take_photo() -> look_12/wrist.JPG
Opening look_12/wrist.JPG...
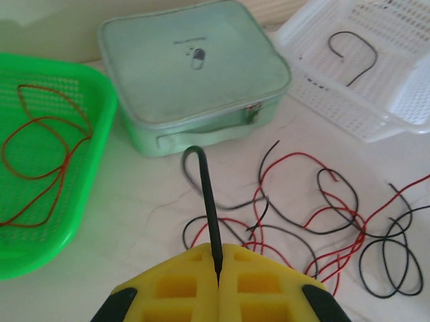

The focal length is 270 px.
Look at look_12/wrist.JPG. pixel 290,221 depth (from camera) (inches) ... 15.0
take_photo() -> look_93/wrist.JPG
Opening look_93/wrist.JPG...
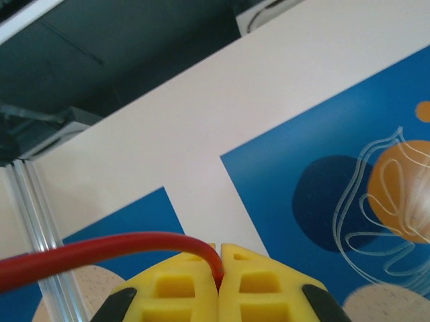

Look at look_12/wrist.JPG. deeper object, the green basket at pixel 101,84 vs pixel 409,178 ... pixel 409,178
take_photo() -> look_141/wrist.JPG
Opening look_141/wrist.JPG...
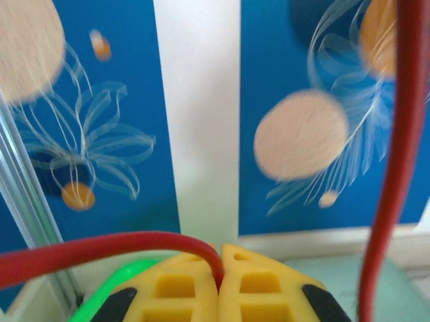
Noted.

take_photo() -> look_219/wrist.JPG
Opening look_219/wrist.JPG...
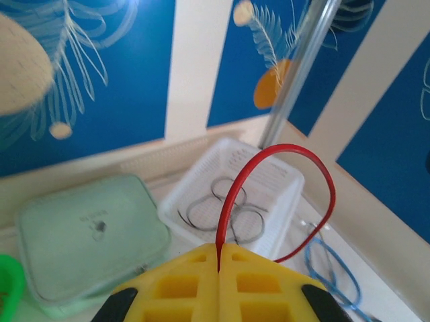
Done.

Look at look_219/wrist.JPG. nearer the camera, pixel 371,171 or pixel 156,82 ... pixel 156,82
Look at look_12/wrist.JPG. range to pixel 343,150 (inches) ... 17.6
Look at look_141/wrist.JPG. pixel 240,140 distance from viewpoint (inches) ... 18.7
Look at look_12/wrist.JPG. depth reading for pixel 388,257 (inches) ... 14.7
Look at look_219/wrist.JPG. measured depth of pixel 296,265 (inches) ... 25.4
